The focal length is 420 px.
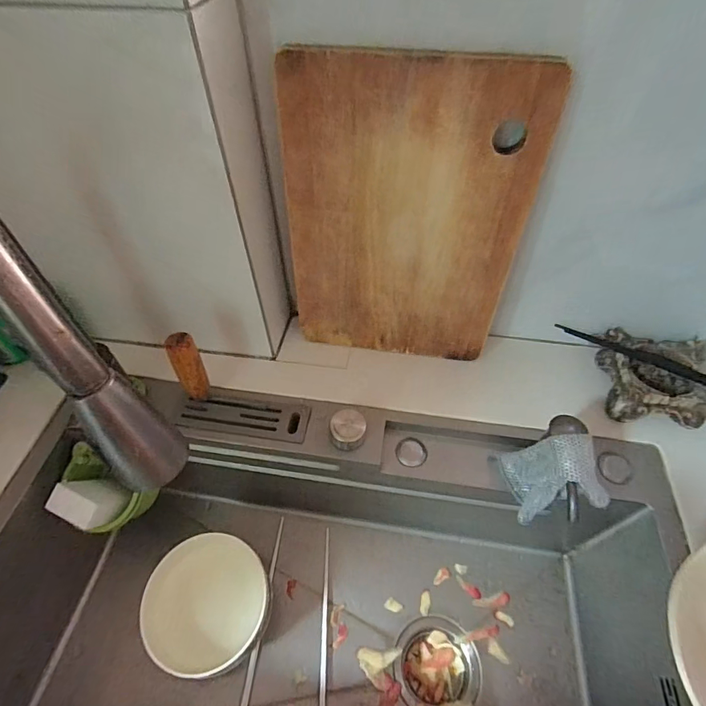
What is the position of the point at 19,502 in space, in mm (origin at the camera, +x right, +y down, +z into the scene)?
(-380, 170, 474)

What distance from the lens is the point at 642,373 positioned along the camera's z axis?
20.93 inches

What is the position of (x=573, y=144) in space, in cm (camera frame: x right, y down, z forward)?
(56.3, -53.1, 106.4)

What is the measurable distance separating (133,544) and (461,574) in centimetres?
48.1

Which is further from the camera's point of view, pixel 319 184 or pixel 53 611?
pixel 53 611

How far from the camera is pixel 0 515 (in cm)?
46.2

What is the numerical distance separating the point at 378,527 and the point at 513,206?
48.7 cm

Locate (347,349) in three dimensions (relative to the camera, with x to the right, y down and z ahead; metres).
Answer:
(-0.008, -0.005, 0.590)

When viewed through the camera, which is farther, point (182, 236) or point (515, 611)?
point (515, 611)

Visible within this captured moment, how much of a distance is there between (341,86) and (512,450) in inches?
17.16

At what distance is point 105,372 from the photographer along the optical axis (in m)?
0.263

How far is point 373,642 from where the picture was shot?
1.822ft

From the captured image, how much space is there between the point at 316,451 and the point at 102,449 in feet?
0.895

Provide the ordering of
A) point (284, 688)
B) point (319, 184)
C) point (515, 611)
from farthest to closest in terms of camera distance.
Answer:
point (515, 611), point (284, 688), point (319, 184)

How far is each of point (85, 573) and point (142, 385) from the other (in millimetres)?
286

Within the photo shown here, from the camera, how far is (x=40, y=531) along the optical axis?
0.510 m

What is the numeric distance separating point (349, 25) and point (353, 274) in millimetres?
718

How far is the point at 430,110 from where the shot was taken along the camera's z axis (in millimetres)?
365

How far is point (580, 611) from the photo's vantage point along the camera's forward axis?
22.23 inches

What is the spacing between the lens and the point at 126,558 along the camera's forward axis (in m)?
0.605

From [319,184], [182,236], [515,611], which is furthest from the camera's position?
[515,611]

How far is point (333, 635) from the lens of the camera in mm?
558

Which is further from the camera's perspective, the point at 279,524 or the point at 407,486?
the point at 279,524
